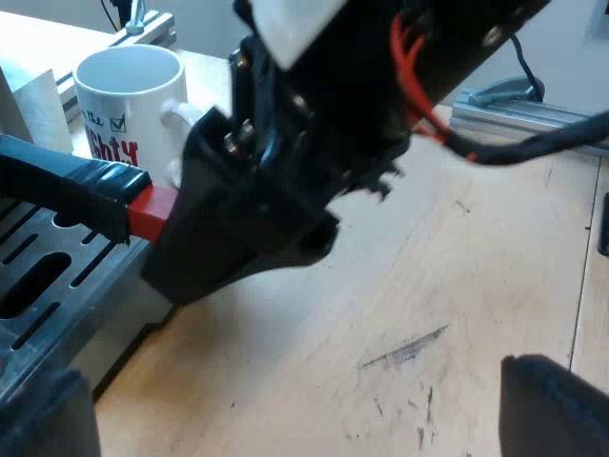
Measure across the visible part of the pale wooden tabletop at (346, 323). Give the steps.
True span ≈ 26.2 cm
Opposite edges: (171, 323), (572, 323)
Span in pixels = 572 - 171 = 401 px
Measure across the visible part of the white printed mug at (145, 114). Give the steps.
True span ≈ 7.9 cm
Opposite edges: (86, 129), (188, 104)
Span in pixels = sqrt((188 - 86)^2 + (129 - 104)^2) = 105 px
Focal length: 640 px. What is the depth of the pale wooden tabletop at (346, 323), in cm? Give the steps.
Depth = focal length * true span / span in pixels = 640 * 26.2 / 401 = 41.8 cm
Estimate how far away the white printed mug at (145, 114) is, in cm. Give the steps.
Depth = focal length * true span / span in pixels = 640 * 7.9 / 105 = 48.2 cm
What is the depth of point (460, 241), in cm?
48.0
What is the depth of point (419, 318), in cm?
42.3
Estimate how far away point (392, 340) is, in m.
0.408
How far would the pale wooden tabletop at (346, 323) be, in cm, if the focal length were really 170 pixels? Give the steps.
Depth = focal length * true span / span in pixels = 170 * 26.2 / 401 = 11.1 cm
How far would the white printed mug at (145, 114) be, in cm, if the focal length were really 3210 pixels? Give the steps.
Depth = focal length * true span / span in pixels = 3210 * 7.9 / 105 = 241.5 cm
